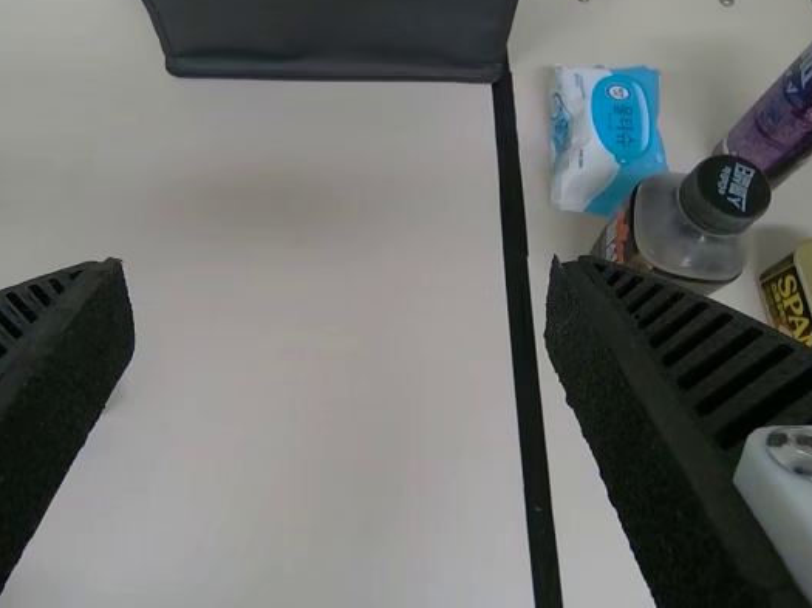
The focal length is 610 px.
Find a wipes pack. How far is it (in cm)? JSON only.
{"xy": [607, 143], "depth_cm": 45.7}
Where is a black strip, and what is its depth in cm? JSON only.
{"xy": [508, 144], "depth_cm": 51.9}
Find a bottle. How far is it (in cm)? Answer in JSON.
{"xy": [679, 228], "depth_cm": 33.5}
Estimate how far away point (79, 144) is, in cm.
51.3
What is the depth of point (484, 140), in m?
0.52
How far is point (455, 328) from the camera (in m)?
0.45
